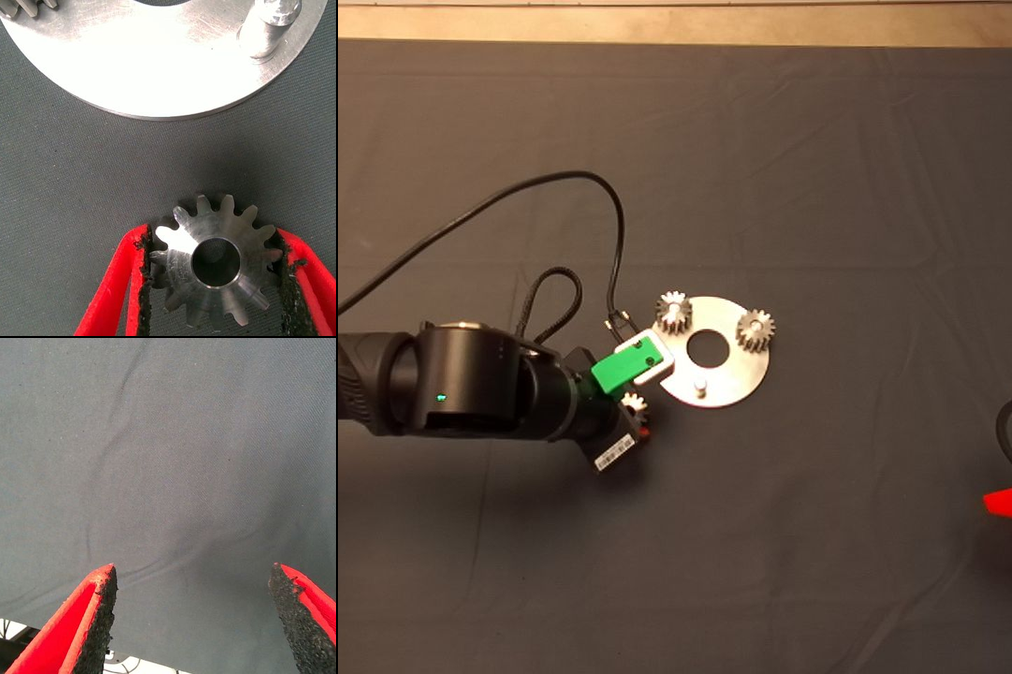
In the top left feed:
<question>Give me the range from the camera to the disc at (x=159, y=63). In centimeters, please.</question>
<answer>About 10.6 cm.</answer>
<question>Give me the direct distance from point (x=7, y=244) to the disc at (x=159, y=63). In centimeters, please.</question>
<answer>About 9.3 cm.</answer>
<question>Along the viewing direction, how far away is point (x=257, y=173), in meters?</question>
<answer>About 0.108 m.</answer>
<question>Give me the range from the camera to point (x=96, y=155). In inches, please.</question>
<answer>About 4.4 in.</answer>
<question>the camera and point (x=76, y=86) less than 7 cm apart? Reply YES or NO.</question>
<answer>NO.</answer>
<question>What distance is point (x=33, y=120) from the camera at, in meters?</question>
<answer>About 0.112 m.</answer>
